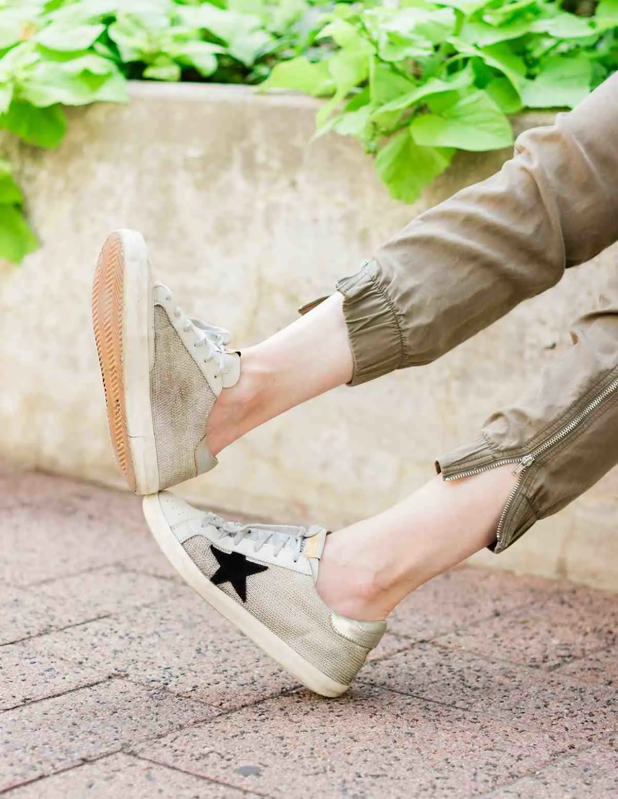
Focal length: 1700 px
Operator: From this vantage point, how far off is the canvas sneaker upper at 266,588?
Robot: 165 cm.
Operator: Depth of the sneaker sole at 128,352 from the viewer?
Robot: 160 cm.
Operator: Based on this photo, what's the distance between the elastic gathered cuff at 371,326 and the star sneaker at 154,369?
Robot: ~21 cm
